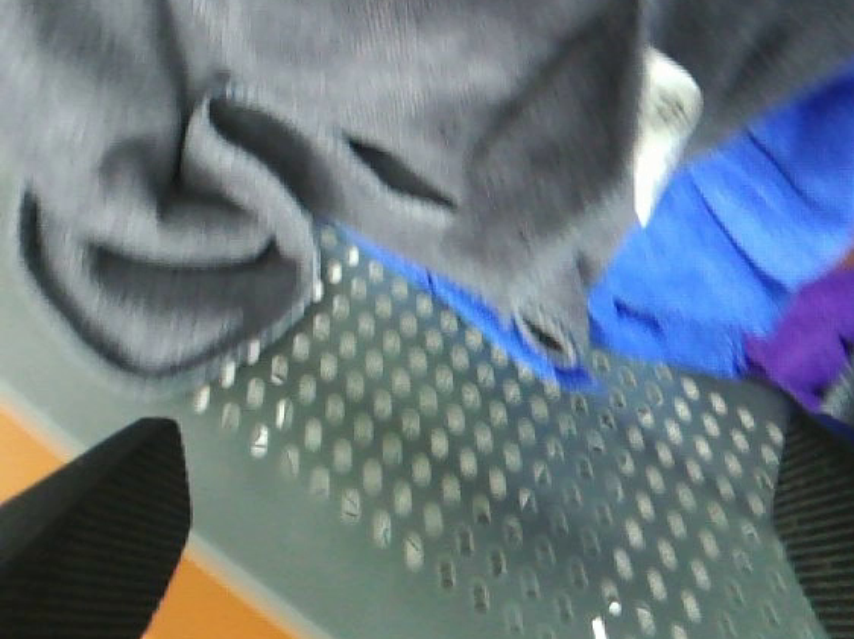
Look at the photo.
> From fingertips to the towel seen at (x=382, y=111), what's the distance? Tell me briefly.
About 113 mm straight-line.
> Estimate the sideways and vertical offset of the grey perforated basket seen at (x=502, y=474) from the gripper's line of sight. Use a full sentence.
7 mm to the right and 61 mm down should do it.
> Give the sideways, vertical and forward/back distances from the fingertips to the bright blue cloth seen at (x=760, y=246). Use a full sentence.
The bright blue cloth seen at (x=760, y=246) is 73 mm to the right, 10 mm up and 82 mm forward.
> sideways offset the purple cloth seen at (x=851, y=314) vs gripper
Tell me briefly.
113 mm to the right, more or less.
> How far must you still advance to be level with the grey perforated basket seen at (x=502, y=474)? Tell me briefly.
Something like 84 mm.
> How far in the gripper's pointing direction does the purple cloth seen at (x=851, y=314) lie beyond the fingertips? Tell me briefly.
About 106 mm along the axis.
